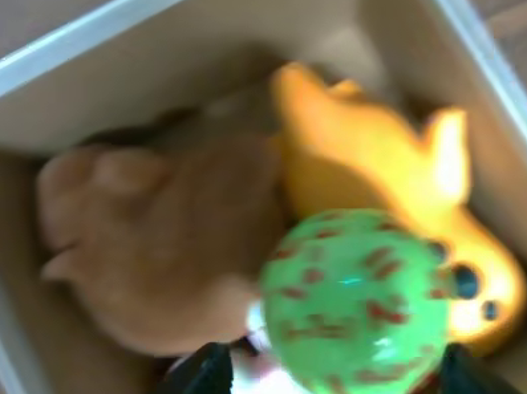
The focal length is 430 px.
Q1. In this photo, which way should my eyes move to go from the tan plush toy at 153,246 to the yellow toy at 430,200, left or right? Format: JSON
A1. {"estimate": "right"}

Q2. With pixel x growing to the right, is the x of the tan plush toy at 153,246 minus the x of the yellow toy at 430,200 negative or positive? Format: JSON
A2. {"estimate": "negative"}

